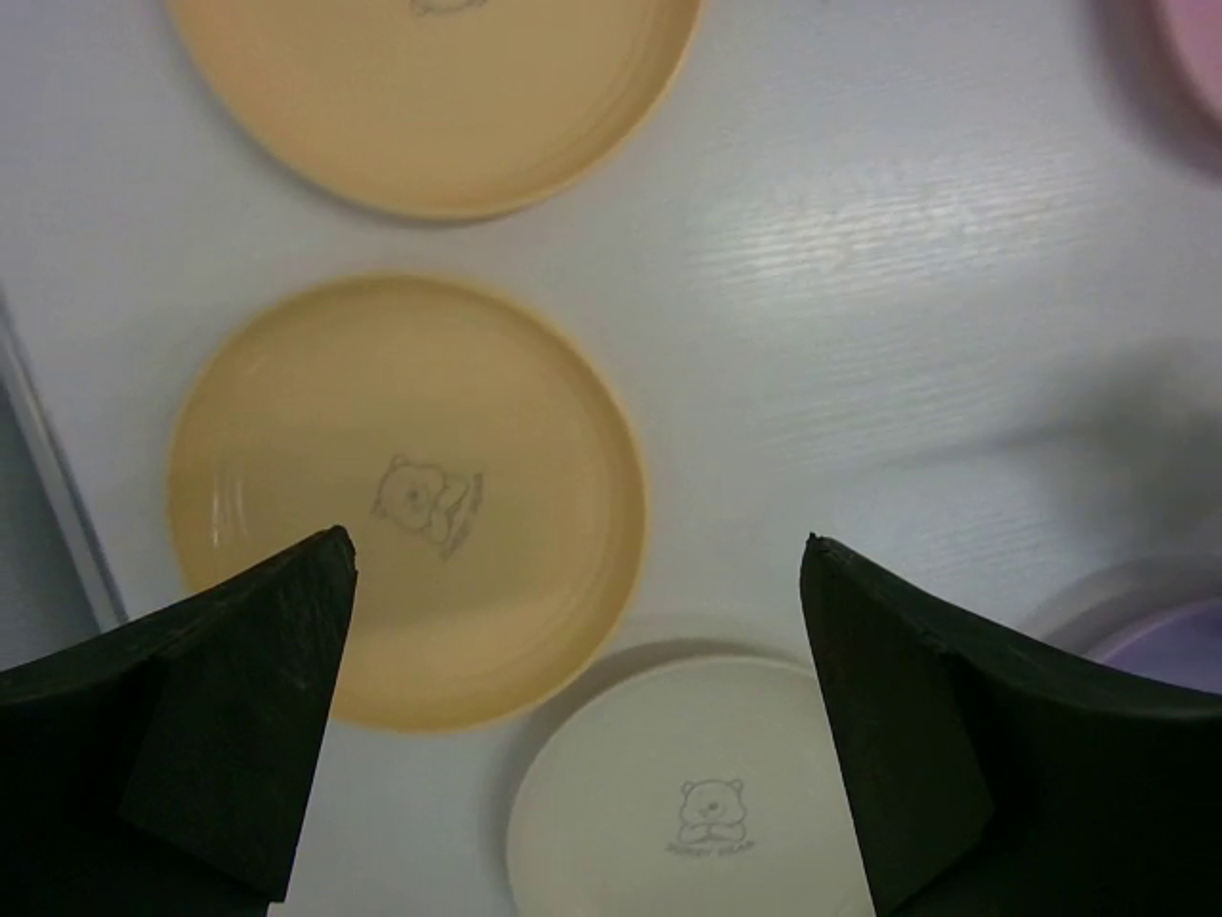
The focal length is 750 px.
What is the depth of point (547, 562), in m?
0.336
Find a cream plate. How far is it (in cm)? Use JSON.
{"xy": [684, 797], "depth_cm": 36.2}
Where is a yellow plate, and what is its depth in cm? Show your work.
Position in the image: (413, 411)
Endpoints: (236, 338), (594, 654)
Size in pixels = √((594 − 236)² + (654 − 338)²) = 478 px
True size ≈ 19.9 cm
Depth = focal length × true size / size in pixels = 750 × 19.9 / 478 = 31.2 cm
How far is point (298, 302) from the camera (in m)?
0.296
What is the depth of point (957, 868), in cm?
8.5
